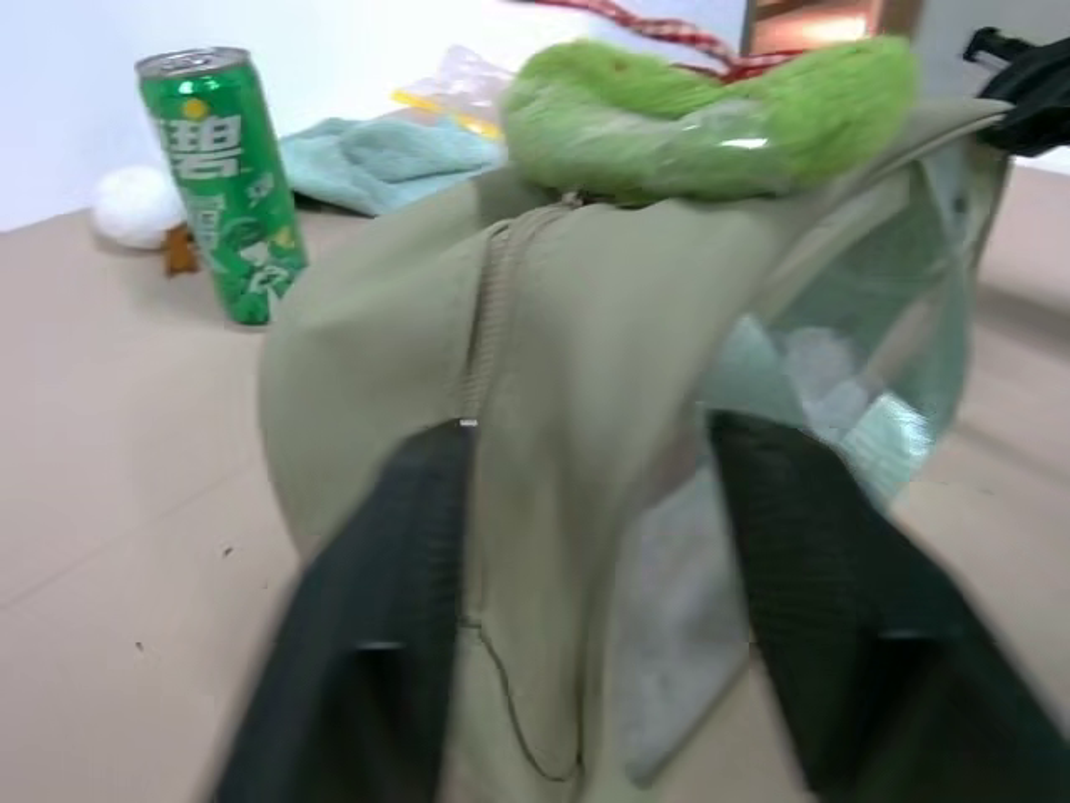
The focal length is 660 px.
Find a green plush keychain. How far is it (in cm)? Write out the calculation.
Position in the image: (614, 124)
Edge pixels: (504, 124), (903, 119)
Size in pixels = √((903 − 504)² + (124 − 119)²) = 399 px
True size ≈ 7.7 cm
Distance from the camera = focal length × true size / size in pixels = 660 × 7.7 / 399 = 12.7 cm
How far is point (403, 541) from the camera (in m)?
0.073
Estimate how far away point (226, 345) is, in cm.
37.2
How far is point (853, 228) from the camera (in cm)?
17.0
